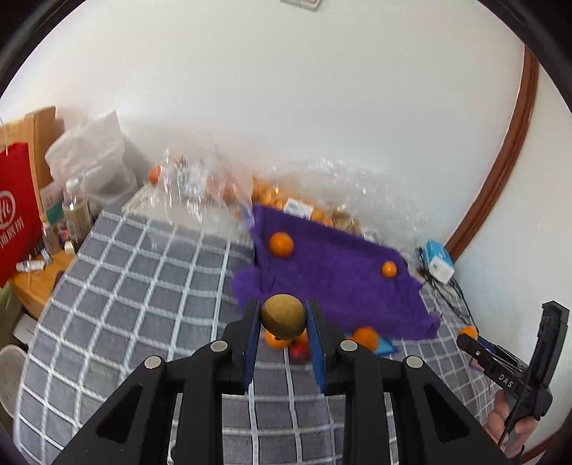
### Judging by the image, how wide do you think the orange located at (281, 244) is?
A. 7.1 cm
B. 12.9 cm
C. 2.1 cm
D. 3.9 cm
D

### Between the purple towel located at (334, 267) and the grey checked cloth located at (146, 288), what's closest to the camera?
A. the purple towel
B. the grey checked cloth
B

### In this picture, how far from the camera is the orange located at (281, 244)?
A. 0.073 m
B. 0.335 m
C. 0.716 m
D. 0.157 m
B

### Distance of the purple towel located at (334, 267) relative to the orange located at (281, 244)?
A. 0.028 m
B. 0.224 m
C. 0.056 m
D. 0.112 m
D

